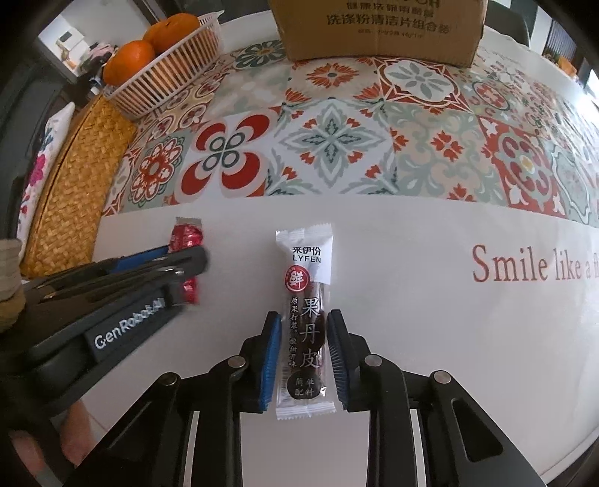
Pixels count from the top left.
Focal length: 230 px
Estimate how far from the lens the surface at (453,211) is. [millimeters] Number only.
126
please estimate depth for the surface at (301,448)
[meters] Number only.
0.109
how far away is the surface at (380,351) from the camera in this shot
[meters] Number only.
0.117
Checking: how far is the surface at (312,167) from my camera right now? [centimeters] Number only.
15.4
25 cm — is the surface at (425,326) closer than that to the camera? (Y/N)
Y
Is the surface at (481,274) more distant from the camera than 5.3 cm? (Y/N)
Y
